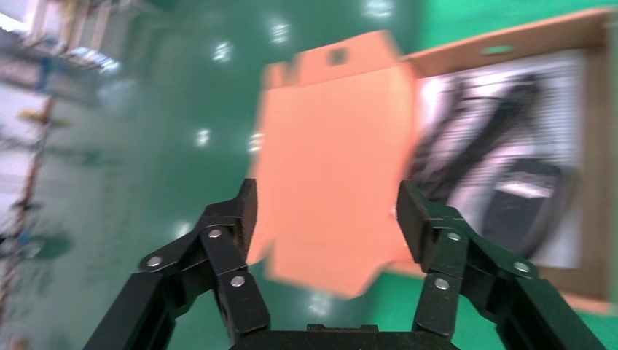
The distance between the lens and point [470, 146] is 35.8 cm.
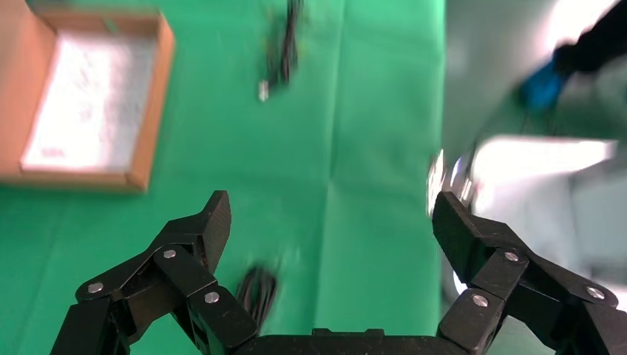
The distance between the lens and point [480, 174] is 43.8 cm.
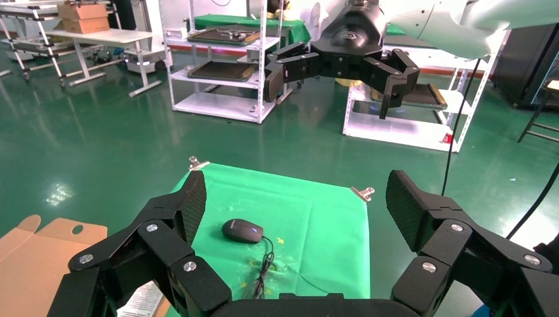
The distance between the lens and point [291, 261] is 68.3 cm.
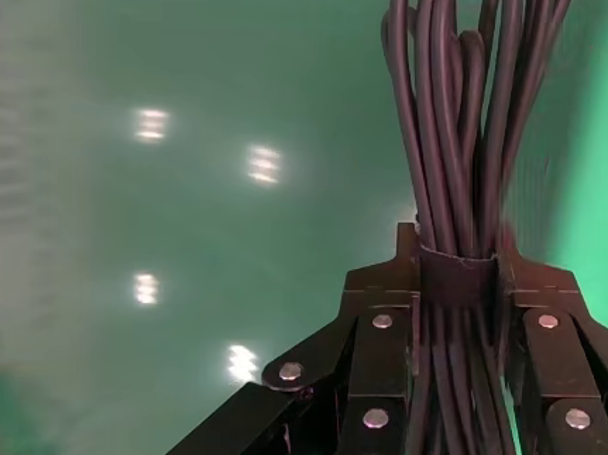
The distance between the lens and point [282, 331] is 70.8 cm.
